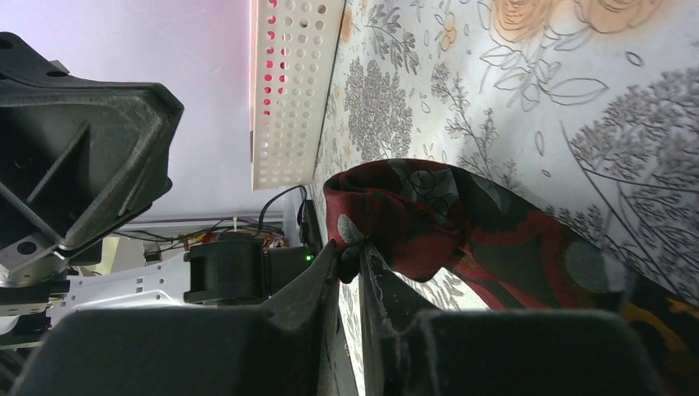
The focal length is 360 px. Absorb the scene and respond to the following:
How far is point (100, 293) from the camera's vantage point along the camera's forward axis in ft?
1.344

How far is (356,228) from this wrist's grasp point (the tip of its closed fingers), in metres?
0.023

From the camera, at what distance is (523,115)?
0.134 m

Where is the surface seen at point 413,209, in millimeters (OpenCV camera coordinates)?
(23, 3, 137)

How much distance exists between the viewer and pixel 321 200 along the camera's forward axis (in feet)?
1.515

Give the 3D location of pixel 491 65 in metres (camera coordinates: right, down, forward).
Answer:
(0.059, -0.058, 0.151)

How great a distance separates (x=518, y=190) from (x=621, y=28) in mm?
60

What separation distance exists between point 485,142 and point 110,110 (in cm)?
14.7

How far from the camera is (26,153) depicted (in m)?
0.151

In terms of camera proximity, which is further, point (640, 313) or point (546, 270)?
point (546, 270)

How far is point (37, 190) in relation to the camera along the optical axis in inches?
5.68

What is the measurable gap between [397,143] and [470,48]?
8.6cm

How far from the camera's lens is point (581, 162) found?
0.112 metres

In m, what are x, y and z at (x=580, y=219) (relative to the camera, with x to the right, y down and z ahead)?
(0.073, 0.005, 0.113)

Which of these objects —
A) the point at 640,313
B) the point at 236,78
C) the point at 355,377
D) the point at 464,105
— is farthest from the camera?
the point at 236,78

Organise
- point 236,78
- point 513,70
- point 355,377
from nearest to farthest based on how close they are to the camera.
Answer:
1. point 513,70
2. point 355,377
3. point 236,78

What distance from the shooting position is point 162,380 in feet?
0.098

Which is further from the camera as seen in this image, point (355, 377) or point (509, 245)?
point (355, 377)

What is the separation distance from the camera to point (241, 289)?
40.1cm

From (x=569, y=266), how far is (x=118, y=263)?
814mm

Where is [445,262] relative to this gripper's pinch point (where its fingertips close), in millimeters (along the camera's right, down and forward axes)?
(40, 8, 3)

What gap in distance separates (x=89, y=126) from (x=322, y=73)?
290 mm

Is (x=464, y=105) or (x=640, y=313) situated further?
(x=464, y=105)

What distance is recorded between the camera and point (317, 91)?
1.330ft

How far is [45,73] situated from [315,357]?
0.181 meters

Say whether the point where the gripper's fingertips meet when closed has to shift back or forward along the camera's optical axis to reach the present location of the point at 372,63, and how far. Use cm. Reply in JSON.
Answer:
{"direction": "forward", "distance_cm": 13.1}

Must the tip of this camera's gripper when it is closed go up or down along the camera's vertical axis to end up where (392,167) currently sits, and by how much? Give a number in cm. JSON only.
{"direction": "up", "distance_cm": 3.3}
